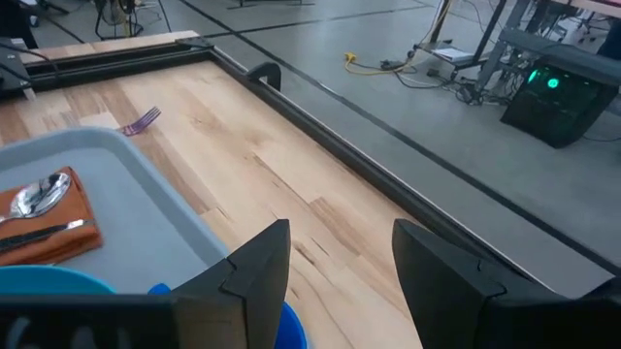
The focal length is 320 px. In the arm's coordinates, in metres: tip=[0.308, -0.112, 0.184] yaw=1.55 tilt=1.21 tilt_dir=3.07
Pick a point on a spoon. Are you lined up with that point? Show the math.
Spoon: at (37, 198)
Going straight down, the gripper lands: below the picture
Offset right in the picture ~ -0.274 m
Offset up in the picture ~ 0.158 m
Picture right, in the arm's axes = (cos(yaw), sin(yaw)) = (cos(1.55), sin(1.55)) = (0.021, 1.000)
Picture up, in the arm's axes = (-sin(yaw), cos(yaw)) = (-1.000, 0.021)
Move = offset right * picture right + offset up * picture up = -0.274 * (0.021, 1.000) + 0.158 * (-1.000, 0.021) = (-0.164, -0.271) m
New position = tip + move = (0.308, -0.112) + (-0.164, -0.271) = (0.144, -0.383) m
Distance to move = sqrt((-0.164)**2 + (-0.271)**2) = 0.317 m
Lined up (within 0.02 m)? 0.317 >= 0.02, so no
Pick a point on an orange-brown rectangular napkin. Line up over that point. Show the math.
Orange-brown rectangular napkin: at (70, 242)
Going straight down, the gripper lands: below the picture
Offset right in the picture ~ -0.216 m
Offset up in the picture ~ 0.111 m
Picture right, in the arm's axes = (cos(yaw), sin(yaw)) = (cos(1.55), sin(1.55)) = (0.021, 1.000)
Picture up, in the arm's axes = (-sin(yaw), cos(yaw)) = (-1.000, 0.021)
Move = offset right * picture right + offset up * picture up = -0.216 * (0.021, 1.000) + 0.111 * (-1.000, 0.021) = (-0.116, -0.214) m
New position = tip + move = (0.308, -0.112) + (-0.116, -0.214) = (0.192, -0.326) m
Distance to move = sqrt((-0.116)**2 + (-0.214)**2) = 0.243 m
Lined up before moving (within 0.02 m)? 0.243 >= 0.02, so no
